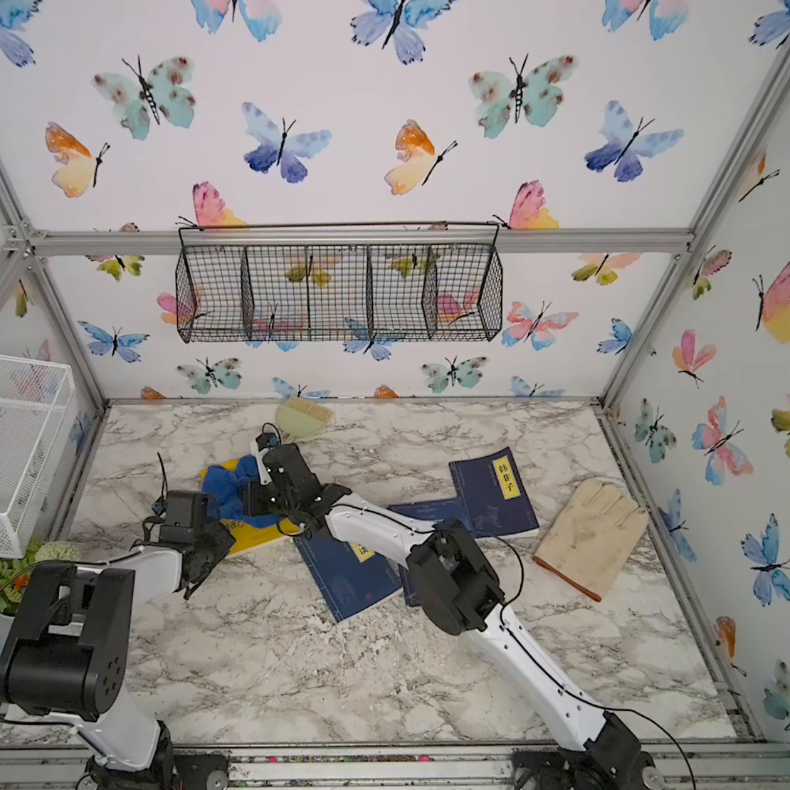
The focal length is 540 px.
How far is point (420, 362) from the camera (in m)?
1.20
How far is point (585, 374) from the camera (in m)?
1.22
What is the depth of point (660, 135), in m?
0.84
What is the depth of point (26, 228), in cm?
92.8
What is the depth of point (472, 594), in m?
0.68
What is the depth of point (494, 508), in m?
1.04
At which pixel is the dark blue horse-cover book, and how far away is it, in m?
(490, 488), 1.069 m
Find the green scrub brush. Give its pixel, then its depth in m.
(302, 418), 1.199 m
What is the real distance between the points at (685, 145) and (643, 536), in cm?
66.3
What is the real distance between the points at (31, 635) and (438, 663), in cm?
61.5
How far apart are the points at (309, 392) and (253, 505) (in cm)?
40.7
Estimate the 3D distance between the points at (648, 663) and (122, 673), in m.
0.81
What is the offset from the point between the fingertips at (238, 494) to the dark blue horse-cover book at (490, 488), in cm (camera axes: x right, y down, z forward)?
49.7, -1.1, 2.3
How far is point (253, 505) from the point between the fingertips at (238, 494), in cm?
10.6
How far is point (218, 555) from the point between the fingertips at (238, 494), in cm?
18.5
